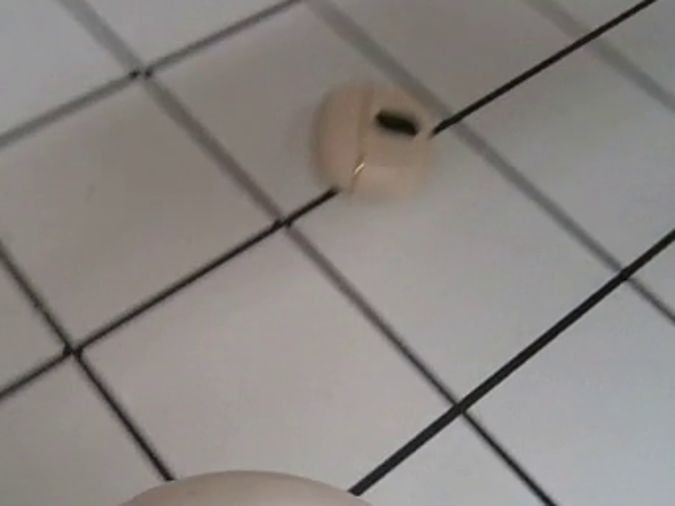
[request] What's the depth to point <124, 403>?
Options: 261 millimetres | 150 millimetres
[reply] 261 millimetres
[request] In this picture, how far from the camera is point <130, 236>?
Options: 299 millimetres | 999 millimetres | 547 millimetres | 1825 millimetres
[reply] 299 millimetres
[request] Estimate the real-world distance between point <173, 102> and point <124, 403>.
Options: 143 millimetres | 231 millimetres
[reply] 143 millimetres
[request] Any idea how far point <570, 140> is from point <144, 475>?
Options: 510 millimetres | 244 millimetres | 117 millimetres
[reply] 244 millimetres
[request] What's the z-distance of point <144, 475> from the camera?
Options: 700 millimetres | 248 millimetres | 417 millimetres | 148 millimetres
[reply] 248 millimetres
